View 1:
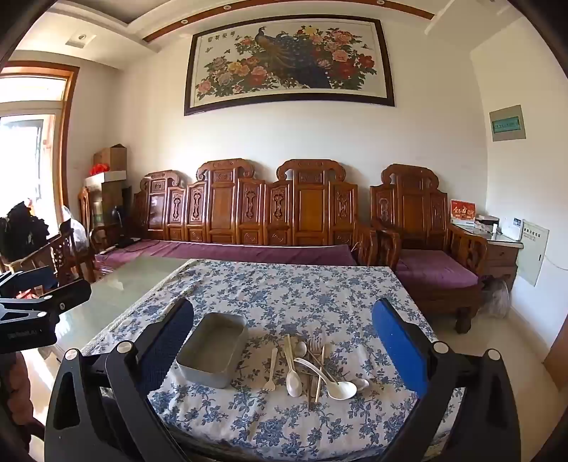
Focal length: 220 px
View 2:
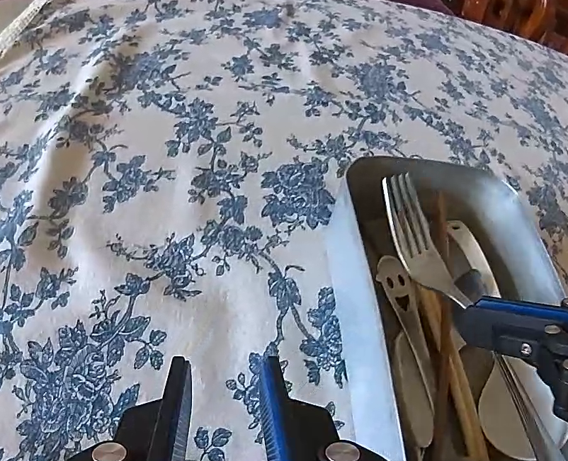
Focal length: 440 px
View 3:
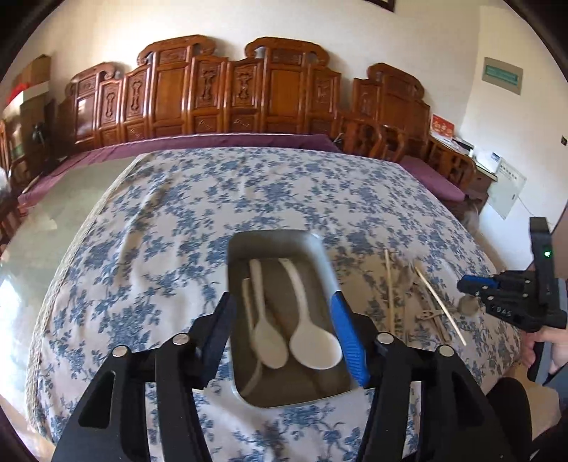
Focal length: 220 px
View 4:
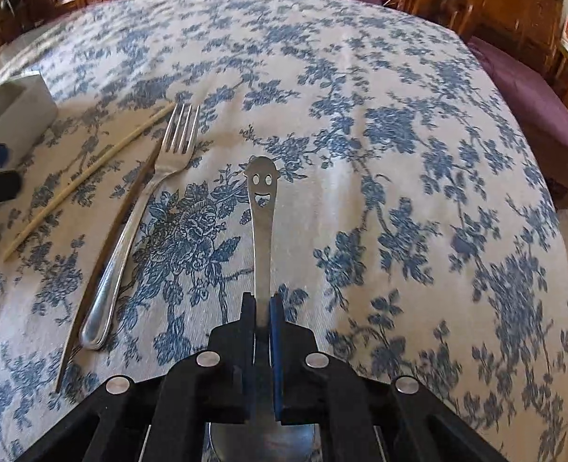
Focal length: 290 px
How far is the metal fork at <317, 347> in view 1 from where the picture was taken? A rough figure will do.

From where the picture was taken, the metal fork at <317, 347> in view 1 is about 49 centimeters away.

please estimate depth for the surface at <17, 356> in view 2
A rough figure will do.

The surface at <17, 356> in view 2 lies at roughly 19 centimeters from the camera.

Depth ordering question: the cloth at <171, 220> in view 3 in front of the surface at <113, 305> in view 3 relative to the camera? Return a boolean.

False

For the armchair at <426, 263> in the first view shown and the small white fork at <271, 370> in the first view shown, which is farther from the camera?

Between the armchair at <426, 263> in the first view shown and the small white fork at <271, 370> in the first view shown, the object deeper in the scene is the armchair.

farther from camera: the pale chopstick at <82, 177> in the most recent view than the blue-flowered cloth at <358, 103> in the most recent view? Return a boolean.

False

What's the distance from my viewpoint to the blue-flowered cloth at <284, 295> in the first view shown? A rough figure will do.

The depth of the blue-flowered cloth at <284, 295> in the first view shown is 75 centimeters.

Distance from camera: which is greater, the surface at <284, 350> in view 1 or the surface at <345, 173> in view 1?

Comparing the surface at <345, 173> in view 1 and the surface at <284, 350> in view 1, the more distant object is the surface at <345, 173> in view 1.

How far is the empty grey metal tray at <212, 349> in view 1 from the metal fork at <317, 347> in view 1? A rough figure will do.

From the empty grey metal tray at <212, 349> in view 1 to the metal fork at <317, 347> in view 1 it is 26 centimeters.

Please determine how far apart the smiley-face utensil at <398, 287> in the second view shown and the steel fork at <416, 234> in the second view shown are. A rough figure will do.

The direct distance between the smiley-face utensil at <398, 287> in the second view shown and the steel fork at <416, 234> in the second view shown works out to 4 centimeters.

